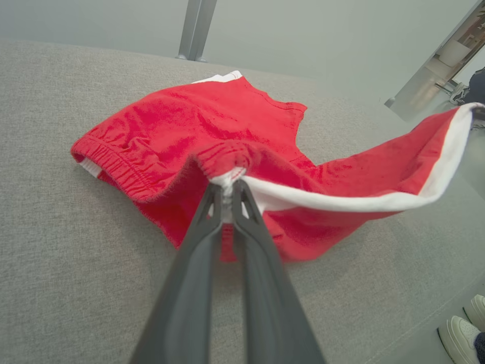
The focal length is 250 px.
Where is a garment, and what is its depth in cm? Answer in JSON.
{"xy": [208, 131], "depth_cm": 29.7}
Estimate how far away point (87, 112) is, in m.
0.263
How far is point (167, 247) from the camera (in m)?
0.201
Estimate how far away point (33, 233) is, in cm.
17.4
